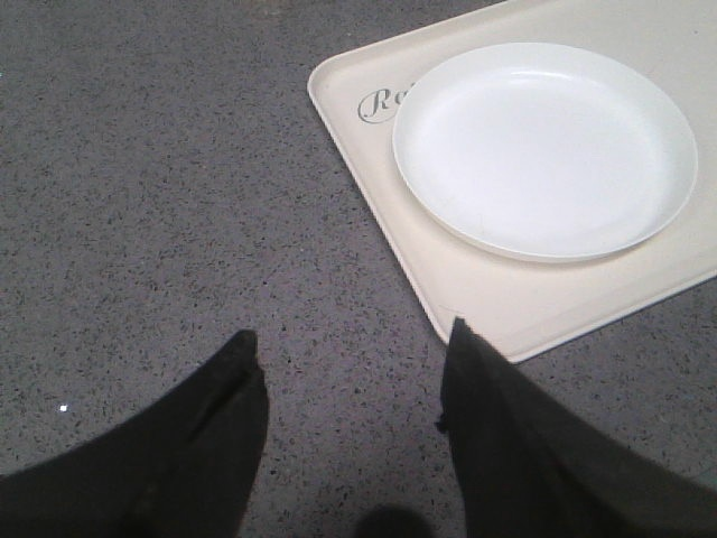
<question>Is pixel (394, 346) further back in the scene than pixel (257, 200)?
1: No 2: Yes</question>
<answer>1</answer>
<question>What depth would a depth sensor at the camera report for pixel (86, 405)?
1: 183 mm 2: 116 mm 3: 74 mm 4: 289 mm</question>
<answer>4</answer>
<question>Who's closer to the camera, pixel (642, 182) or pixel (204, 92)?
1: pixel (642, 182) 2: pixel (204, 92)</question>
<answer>1</answer>
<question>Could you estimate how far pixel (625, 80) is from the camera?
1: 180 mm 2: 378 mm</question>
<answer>2</answer>
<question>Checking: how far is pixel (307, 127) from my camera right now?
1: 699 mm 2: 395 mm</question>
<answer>2</answer>
